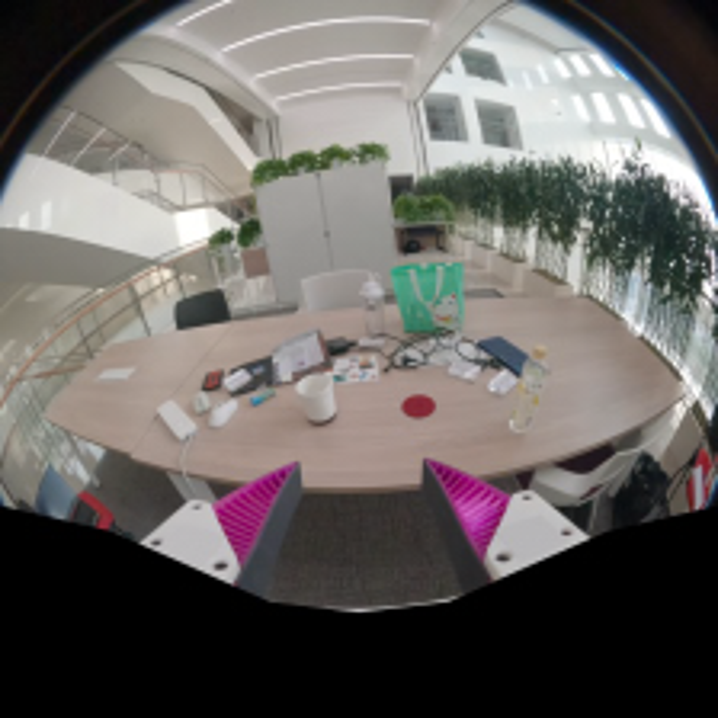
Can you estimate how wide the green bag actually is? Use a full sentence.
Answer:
The green bag measures 0.253 m across.
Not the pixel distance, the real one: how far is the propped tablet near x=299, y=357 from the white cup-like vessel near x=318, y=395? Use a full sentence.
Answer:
The distance of the propped tablet from the white cup-like vessel is about 0.359 m.
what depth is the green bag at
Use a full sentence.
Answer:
The range from the camera to the green bag is 0.992 m.
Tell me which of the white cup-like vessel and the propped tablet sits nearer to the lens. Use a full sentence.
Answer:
Comparing how far the white cup-like vessel and the propped tablet are from the camera, the nearer is the white cup-like vessel.
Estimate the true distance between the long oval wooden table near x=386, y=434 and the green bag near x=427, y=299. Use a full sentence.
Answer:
From the long oval wooden table to the green bag it is 0.550 m.
